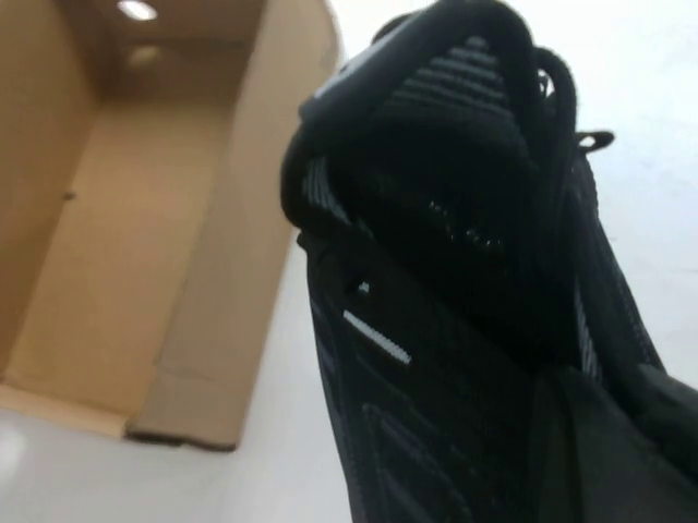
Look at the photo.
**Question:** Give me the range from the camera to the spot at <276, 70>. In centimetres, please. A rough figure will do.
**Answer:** Looks like 42 centimetres.

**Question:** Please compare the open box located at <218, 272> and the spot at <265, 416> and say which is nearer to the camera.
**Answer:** The open box located at <218, 272> is in front.

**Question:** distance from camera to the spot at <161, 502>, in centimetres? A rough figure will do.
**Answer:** It's about 45 centimetres away.

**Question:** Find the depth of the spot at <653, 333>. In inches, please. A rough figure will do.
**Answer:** Estimated at 16 inches.

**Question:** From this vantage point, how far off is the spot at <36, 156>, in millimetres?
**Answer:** Close to 525 millimetres.

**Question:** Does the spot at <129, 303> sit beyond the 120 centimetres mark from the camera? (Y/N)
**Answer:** N

